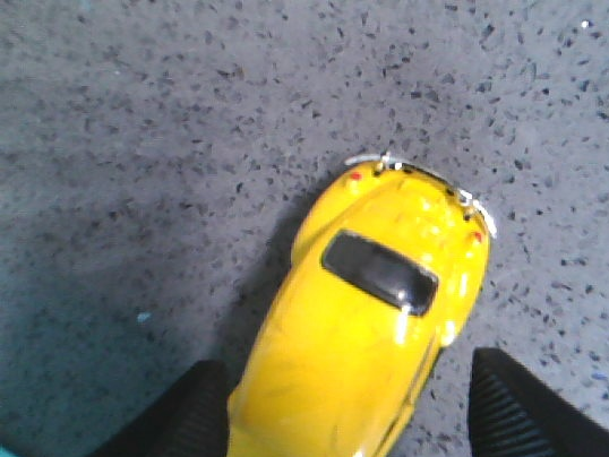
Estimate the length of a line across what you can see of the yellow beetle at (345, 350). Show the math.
True size ≈ 3.9 cm
Edge pixels: (269, 312), (422, 388)
Size in pixels = √((422 − 269)² + (388 − 312)²) = 171 px
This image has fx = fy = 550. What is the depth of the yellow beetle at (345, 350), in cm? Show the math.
Distance from the camera = focal length × true size / size in pixels = 550 × 3.9 / 171 = 12.5 cm
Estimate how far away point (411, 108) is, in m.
0.15
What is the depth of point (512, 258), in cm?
14.6
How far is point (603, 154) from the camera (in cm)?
13.8
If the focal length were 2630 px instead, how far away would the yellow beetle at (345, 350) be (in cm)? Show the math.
Distance from the camera = focal length × true size / size in pixels = 2630 × 3.9 / 171 = 60.0 cm
